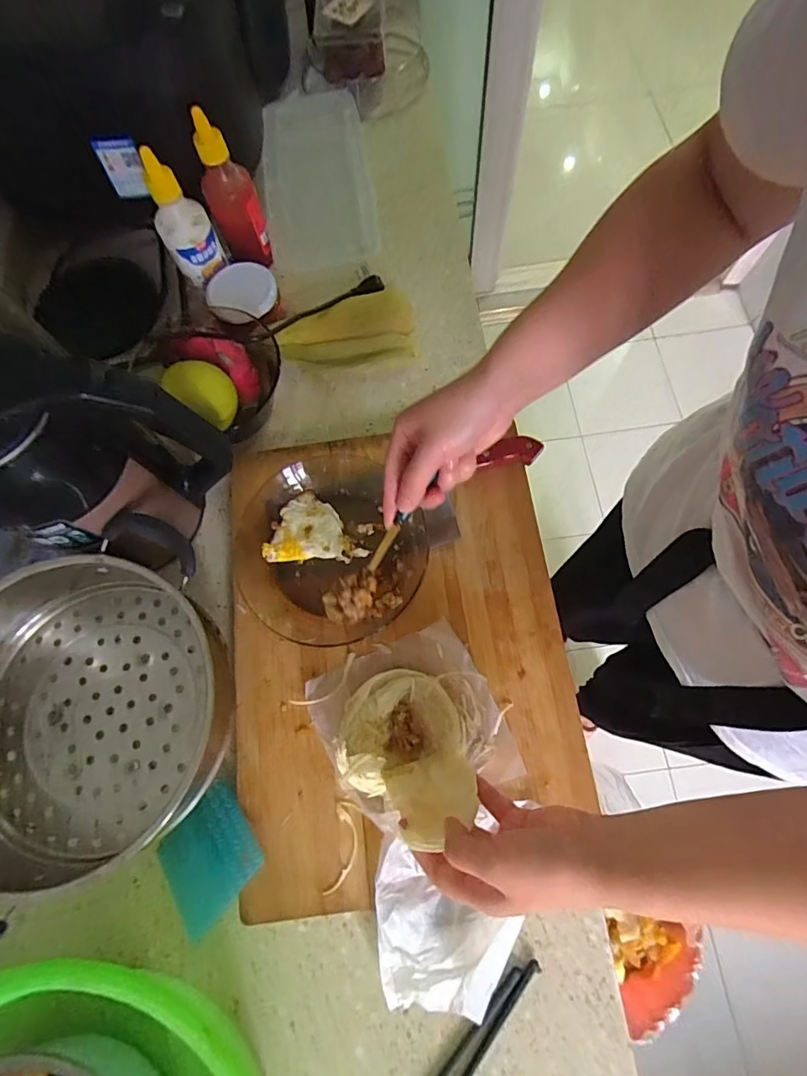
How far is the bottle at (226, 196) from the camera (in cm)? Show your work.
Endpoints: (196, 105), (259, 264)
True size ≈ 20.3 cm
Apparent size = √((259 − 196)² + (264 − 105)²) = 171 px
Focal length ≈ 500 px
Depth = focal length × true size / apparent size = 500 × 20.3 / 171 = 59.4 cm
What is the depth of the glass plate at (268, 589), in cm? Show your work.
Endpoints: (312, 444), (312, 647)
True size ≈ 20.7 cm
Apparent size = 647 − 444 = 203 px
Depth = focal length × true size / apparent size = 500 × 20.7 / 203 = 51.0 cm
